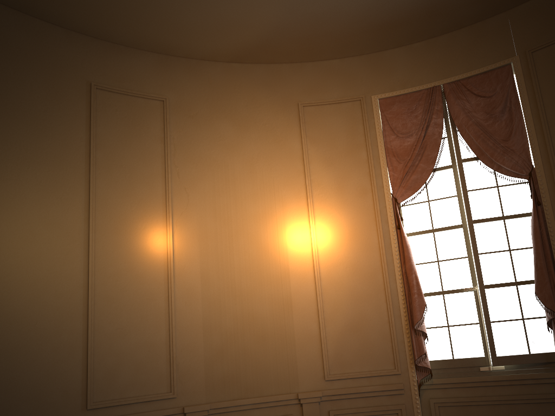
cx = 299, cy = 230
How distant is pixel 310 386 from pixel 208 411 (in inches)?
36.7

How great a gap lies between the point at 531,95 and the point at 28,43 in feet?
14.6

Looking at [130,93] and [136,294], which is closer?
[136,294]

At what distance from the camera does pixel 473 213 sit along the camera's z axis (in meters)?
4.59

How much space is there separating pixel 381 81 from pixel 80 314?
364 centimetres

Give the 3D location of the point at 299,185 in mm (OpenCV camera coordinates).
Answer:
(-3, -452, 4858)

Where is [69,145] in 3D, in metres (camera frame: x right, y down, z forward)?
(-1.97, -0.72, 4.11)

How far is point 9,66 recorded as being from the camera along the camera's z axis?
3.91 m

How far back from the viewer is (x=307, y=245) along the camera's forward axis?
15.5 feet

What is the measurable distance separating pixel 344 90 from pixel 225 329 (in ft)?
8.98

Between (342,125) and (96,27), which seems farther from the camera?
(342,125)

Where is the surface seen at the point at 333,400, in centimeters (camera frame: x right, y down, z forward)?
(30, 155, 439)

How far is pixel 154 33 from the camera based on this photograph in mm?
4515

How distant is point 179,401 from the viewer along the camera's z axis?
4094 mm

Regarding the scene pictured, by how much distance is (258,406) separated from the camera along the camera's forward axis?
14.0 ft

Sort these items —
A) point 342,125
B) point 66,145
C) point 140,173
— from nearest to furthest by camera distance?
point 66,145 → point 140,173 → point 342,125

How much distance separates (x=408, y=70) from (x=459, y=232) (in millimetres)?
1762

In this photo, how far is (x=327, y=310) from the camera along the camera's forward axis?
4.58 m

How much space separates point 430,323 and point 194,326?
7.36 feet

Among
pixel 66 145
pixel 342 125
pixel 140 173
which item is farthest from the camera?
pixel 342 125

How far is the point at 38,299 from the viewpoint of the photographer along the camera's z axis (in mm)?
3680

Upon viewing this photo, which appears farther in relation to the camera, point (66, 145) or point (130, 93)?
point (130, 93)

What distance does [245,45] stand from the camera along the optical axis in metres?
4.82
